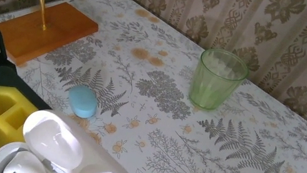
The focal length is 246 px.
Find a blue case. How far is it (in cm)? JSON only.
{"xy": [83, 101], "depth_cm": 40.2}
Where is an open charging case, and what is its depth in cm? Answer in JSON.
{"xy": [10, 155], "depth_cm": 9.9}
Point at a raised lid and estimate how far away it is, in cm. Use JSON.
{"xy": [62, 139], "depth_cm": 9.9}
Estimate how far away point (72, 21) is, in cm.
56.3
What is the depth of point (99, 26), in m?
0.594
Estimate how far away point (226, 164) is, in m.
0.397
